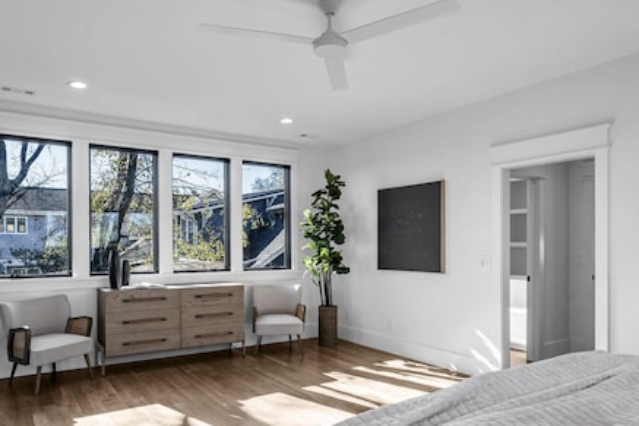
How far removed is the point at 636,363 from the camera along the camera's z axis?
222 cm

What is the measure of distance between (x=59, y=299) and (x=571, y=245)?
538cm

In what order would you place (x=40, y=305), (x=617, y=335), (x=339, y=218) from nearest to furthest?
(x=617, y=335) → (x=40, y=305) → (x=339, y=218)

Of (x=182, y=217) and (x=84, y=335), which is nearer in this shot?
(x=84, y=335)

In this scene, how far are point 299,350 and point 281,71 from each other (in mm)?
3280

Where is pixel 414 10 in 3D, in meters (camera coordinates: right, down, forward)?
(0.45, -0.96, 2.40)

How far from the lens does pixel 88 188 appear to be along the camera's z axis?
487 cm

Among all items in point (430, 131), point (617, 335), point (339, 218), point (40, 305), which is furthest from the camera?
point (339, 218)

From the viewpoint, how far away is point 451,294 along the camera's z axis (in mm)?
4875

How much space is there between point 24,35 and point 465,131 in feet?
12.3

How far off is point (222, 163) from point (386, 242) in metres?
2.19

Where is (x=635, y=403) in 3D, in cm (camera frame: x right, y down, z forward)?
(112, 68, 173)

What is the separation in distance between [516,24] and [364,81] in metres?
1.29

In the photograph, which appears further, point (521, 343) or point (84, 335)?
point (521, 343)

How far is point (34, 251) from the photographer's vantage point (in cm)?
461

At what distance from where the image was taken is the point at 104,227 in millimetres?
5017

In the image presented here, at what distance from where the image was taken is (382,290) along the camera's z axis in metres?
5.71

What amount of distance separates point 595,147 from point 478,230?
1239 mm

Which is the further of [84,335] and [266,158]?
[266,158]

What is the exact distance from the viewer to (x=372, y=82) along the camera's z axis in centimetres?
409

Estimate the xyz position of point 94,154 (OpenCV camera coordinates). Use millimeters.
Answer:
(-2375, -610, 5015)

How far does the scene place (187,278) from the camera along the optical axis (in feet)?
17.7

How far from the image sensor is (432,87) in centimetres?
424
